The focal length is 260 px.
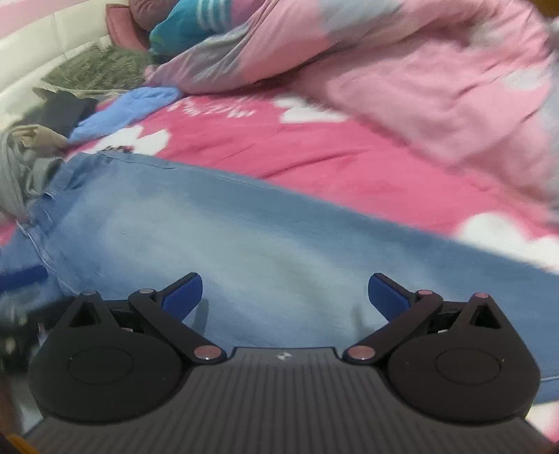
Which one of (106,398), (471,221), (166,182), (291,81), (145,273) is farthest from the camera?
(291,81)

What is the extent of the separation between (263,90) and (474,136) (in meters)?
0.40

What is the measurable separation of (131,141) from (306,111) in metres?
0.30

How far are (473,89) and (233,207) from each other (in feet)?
1.25

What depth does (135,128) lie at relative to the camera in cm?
41.1

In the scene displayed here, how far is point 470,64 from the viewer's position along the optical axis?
0.31 m

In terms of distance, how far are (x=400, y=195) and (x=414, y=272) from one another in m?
0.10

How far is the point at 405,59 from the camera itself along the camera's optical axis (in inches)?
13.74

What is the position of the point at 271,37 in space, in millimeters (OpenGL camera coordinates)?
(-23, 309, -373)

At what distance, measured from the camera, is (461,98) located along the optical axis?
0.924 feet

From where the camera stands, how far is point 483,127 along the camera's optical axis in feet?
0.83

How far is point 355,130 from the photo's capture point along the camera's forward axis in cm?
36.3

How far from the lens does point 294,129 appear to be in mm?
370

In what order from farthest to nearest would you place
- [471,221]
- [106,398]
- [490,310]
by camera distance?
[471,221]
[490,310]
[106,398]

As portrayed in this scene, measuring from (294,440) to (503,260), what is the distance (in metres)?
0.27

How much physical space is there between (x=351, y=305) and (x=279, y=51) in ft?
1.36

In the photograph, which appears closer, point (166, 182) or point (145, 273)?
point (145, 273)

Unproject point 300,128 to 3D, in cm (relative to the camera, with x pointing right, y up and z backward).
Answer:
(2.3, 13.2, -37.1)

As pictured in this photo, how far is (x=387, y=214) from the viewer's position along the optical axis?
0.25 metres

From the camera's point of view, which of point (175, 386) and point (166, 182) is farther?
point (166, 182)

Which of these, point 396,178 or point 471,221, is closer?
point 471,221

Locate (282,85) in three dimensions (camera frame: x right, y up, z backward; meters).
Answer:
(-0.005, 0.266, -0.481)

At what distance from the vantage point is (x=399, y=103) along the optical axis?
0.33 metres
